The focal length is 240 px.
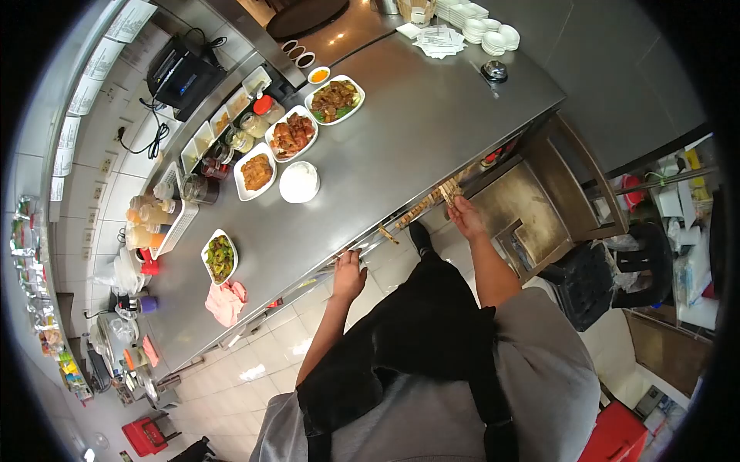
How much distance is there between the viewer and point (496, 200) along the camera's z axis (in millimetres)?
836

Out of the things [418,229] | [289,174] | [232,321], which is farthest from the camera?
[418,229]

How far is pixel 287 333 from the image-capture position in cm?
148.4

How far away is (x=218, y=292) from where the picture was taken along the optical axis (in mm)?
654

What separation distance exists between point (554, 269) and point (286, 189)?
41.81 inches

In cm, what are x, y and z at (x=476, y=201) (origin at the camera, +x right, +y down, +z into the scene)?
(43.1, -16.6, 84.1)

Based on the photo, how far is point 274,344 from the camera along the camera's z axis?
1.506m

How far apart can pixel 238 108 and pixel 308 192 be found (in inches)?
17.61

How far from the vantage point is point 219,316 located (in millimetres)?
664

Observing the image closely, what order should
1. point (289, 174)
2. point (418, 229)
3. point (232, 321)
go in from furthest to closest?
point (418, 229), point (232, 321), point (289, 174)

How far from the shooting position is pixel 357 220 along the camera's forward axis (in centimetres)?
57.4

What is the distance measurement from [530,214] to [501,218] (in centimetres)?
13.1

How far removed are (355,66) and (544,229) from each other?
107.9 cm

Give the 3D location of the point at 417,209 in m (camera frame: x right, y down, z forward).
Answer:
(0.135, -0.093, 0.613)

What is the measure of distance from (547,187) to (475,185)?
1.061 ft

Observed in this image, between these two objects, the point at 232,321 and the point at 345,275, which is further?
the point at 232,321

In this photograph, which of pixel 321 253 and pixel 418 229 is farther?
pixel 418 229

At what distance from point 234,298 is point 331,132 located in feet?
1.869

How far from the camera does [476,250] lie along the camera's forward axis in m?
0.511

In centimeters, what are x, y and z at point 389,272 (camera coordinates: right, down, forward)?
(13.6, 15.9, 135.0)

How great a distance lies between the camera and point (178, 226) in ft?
2.198

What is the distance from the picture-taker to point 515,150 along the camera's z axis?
848 mm
